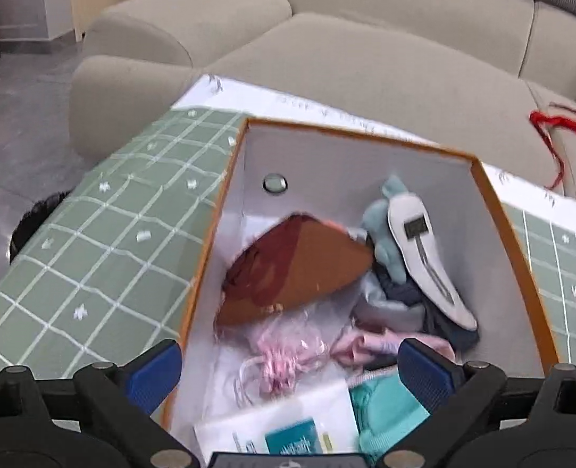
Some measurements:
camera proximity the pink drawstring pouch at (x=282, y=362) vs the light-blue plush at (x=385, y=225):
pink drawstring pouch
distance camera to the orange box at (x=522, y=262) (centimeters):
24.1
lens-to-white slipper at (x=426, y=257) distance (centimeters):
29.8
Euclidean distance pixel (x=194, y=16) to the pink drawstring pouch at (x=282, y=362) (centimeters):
79.4
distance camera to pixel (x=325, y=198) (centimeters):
38.0
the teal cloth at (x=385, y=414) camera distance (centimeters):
21.7
